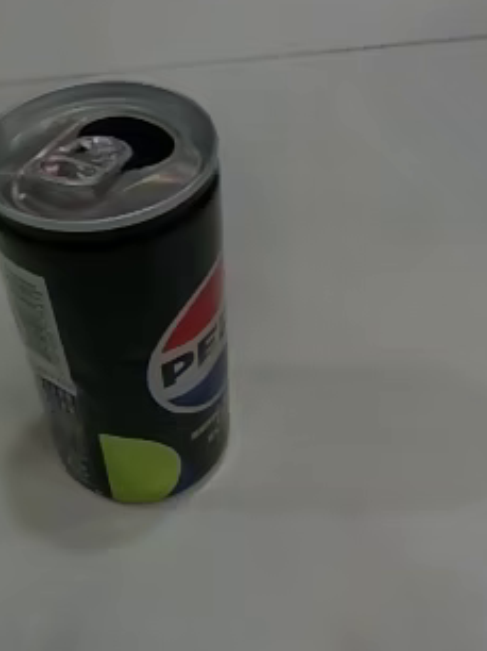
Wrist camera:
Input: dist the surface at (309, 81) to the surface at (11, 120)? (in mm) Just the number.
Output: 226
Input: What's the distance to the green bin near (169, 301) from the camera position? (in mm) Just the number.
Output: not found
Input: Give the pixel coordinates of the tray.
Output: not visible
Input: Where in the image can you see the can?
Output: (107, 292)
